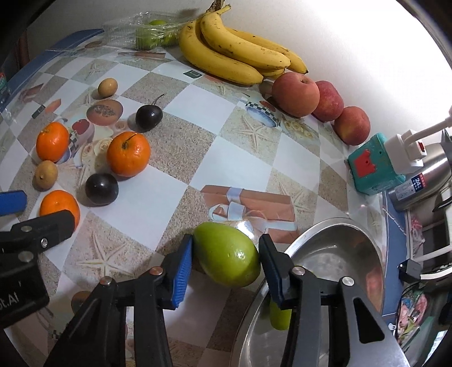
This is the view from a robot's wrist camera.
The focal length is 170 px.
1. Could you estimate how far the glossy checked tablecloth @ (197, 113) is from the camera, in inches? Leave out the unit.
6.9
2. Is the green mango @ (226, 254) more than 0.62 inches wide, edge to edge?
yes
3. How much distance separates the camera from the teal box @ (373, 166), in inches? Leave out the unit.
7.6
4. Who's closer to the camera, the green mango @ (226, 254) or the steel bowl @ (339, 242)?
green mango
